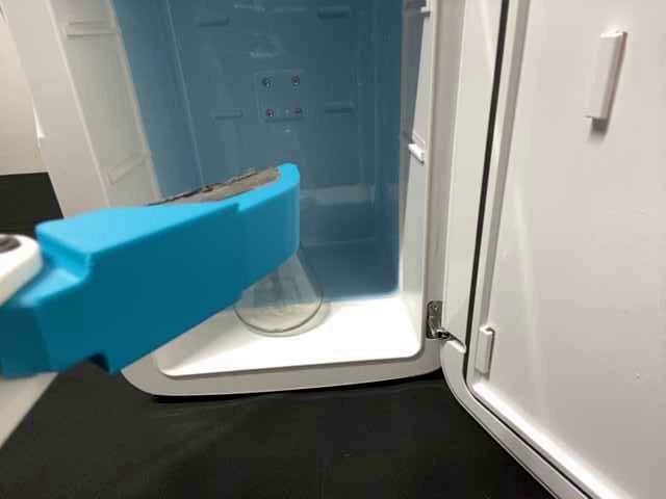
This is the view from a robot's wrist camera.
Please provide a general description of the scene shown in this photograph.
A small white appliance resembling a compact refrigerator or incubator stands on a black surface with its door open to the right. A clear glass conical vessel rests on the floor of its interior, the back of which appears blue. A bright blue gripper finger with a worn grey pad extends into view from the left, partly obscuring the vessel.
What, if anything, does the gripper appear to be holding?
It does not appear to be holding anything.
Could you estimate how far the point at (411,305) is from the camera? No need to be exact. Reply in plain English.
It's about 0.39 m away.
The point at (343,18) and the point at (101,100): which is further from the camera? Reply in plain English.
The point at (343,18).
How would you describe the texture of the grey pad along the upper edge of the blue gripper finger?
Rough and worn
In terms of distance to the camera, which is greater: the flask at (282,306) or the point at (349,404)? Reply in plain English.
That's the flask at (282,306).
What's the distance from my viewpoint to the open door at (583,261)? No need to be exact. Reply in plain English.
0.23 m, roughly.
